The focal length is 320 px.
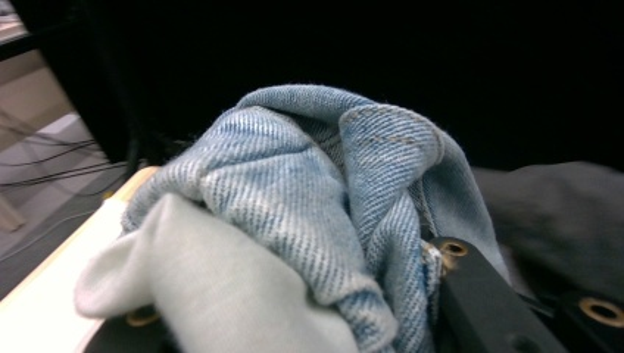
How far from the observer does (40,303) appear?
1.479ft

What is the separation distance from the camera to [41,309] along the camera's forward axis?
444 millimetres

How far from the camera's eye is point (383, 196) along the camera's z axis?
0.077 m

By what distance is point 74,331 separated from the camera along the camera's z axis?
16.53 inches

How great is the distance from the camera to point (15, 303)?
452mm

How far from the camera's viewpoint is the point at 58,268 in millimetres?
494

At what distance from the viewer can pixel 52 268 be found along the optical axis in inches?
19.48
